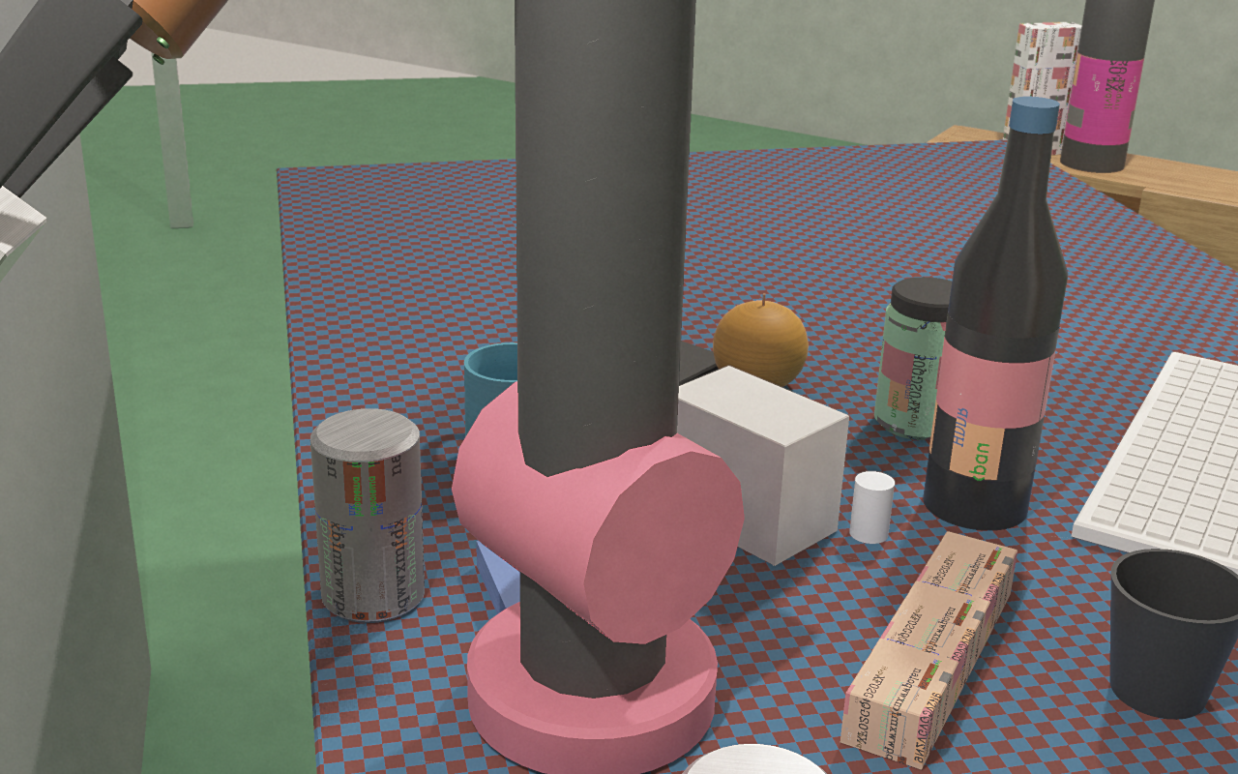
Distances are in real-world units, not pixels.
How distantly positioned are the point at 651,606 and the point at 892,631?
0.589ft

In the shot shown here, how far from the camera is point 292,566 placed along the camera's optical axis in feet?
7.572

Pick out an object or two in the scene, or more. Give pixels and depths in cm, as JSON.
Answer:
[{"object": "can", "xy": [368, 514], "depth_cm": 87.5}, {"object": "cup", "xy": [1164, 645], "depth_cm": 82.0}]

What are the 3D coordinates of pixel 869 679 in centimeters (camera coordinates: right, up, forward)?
(14.1, -16.4, 81.5)

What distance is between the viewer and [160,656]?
2.083 metres

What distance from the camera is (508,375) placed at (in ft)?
3.659

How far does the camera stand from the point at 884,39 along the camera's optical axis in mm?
4495

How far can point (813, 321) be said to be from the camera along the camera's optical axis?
4.540 feet

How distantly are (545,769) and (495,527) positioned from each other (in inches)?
5.28

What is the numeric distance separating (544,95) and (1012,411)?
1.568ft

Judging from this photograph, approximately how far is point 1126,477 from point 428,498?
51.8 centimetres

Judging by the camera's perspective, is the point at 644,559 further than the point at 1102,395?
No

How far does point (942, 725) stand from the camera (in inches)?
32.71

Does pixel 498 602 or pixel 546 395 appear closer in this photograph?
pixel 546 395

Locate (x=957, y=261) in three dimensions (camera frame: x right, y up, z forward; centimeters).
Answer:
(23.2, 8.6, 99.4)

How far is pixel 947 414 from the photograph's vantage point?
1022 millimetres

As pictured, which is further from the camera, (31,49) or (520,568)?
(520,568)

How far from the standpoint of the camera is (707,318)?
1.383 meters
